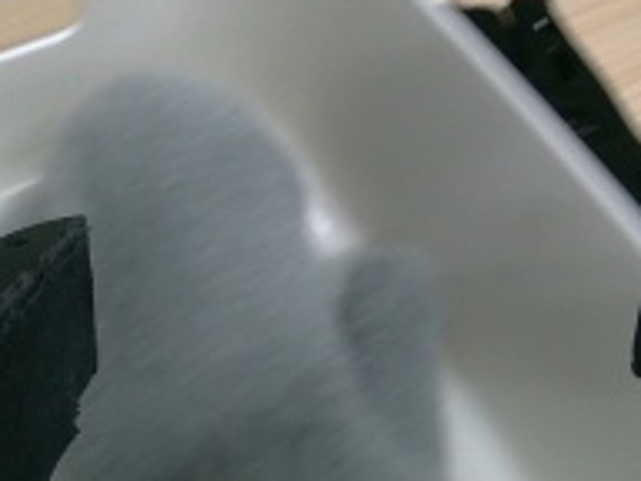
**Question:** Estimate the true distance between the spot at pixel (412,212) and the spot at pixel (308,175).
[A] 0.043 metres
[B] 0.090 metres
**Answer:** A

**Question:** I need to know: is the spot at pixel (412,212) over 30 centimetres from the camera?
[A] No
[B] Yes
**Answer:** A

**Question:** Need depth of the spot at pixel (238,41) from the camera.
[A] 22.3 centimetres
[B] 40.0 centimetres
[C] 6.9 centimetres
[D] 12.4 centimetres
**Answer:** A

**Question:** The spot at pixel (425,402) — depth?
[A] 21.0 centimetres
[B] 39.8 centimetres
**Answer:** A

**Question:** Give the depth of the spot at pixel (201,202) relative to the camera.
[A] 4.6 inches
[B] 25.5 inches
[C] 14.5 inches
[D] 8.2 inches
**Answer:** D

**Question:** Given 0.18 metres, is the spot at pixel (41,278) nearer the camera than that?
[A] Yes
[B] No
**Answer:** A

